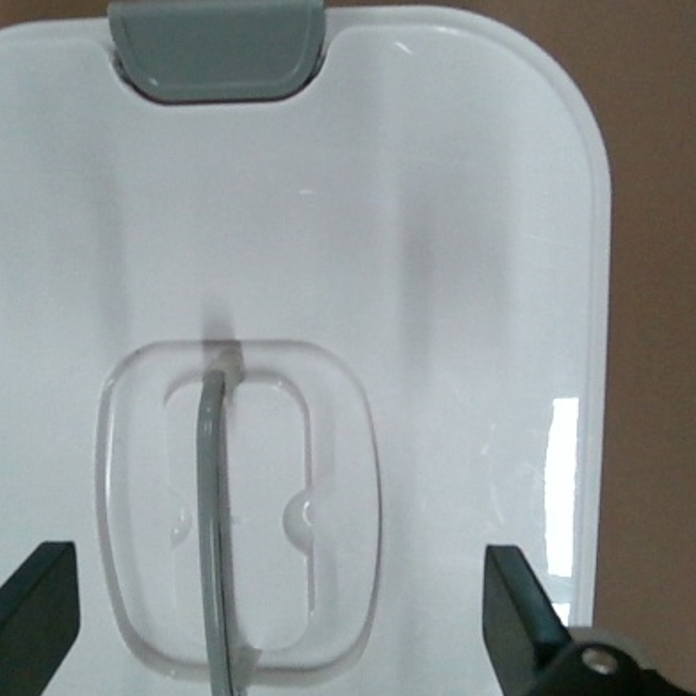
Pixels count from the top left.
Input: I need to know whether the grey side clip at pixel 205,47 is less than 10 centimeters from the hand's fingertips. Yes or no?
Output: No.
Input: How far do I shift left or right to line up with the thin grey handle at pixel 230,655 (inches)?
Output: Left by 0.9 inches.
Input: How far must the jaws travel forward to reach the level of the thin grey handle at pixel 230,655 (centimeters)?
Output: Approx. 7.1 centimeters.
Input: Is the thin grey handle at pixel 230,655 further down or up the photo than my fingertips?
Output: Down.
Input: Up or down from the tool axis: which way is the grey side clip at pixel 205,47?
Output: Up.
